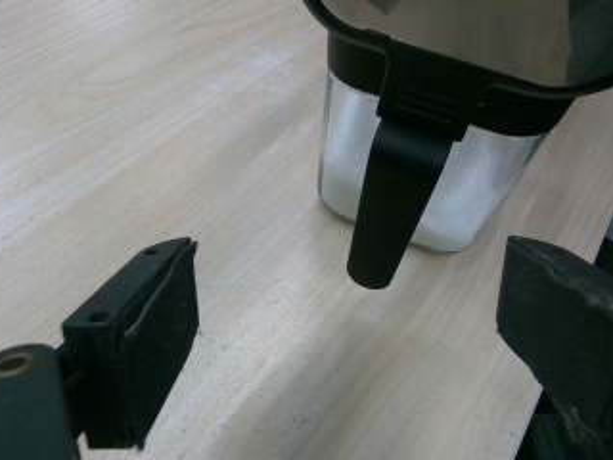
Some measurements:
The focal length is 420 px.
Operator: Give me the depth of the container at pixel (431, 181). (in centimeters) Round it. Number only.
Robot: 10
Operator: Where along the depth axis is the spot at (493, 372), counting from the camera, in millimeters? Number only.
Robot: 146
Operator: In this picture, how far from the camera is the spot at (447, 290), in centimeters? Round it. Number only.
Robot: 16
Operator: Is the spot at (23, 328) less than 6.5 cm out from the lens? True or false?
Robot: false
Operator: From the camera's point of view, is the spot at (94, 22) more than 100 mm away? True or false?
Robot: true
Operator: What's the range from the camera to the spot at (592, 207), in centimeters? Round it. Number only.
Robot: 19
